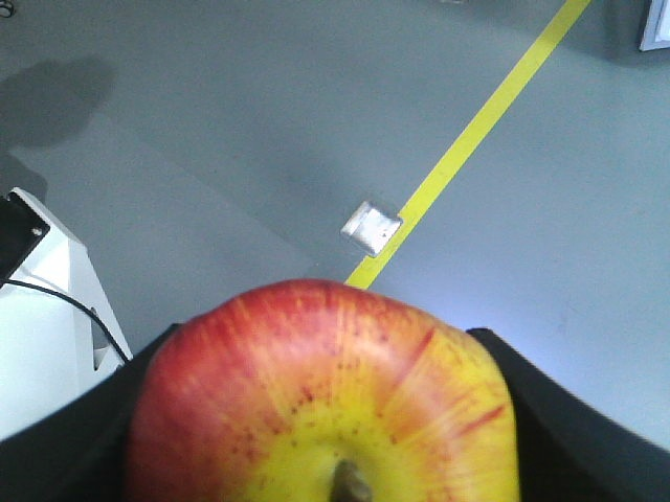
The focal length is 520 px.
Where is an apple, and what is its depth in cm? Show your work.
Location: (310, 391)
Endpoints: (141, 390), (507, 390)
Size in the image = 507 - 141 = 366 px
Actual size ~ 6.3 cm
Distance = focal length * actual size / size in the image = 520 * 6.3 / 366 = 9.0 cm
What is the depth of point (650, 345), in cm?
94.6
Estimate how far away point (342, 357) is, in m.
0.086
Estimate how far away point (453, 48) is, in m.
1.398
